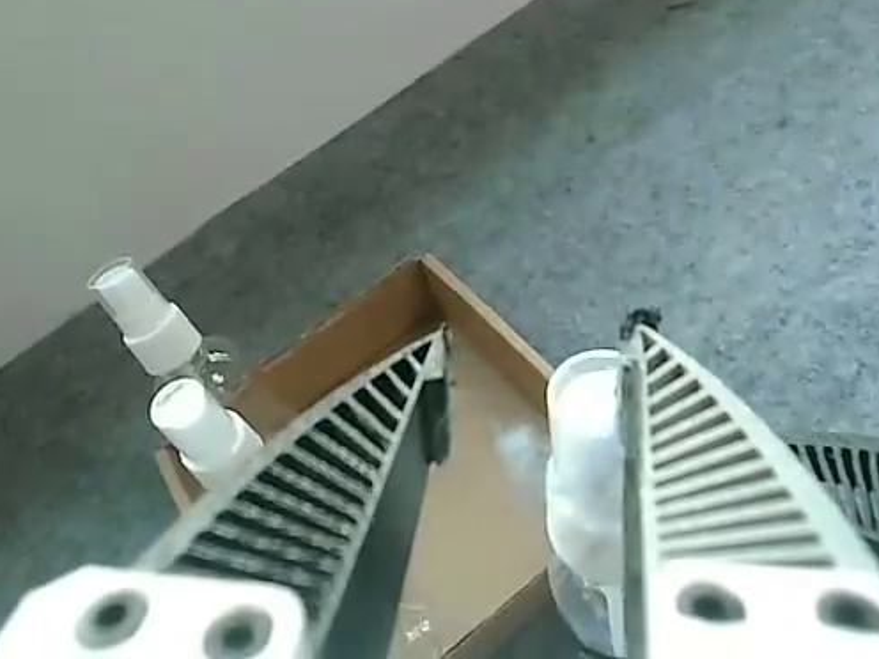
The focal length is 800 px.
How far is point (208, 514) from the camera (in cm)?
9.1
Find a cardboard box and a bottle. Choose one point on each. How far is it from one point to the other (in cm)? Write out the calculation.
Cardboard box: at (481, 551), depth ≈ 33.1 cm
Bottle: at (162, 339), depth ≈ 28.6 cm
Offset across the image ≈ 14.8 cm
Depth offset = 33.1 − 28.6 = 4.5 cm
Straight-line distance = √(offset across the image² + depth offset²) = √(14.8² + 4.5²) = 15.5 cm
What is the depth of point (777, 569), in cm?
7.6
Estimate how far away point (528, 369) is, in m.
0.345
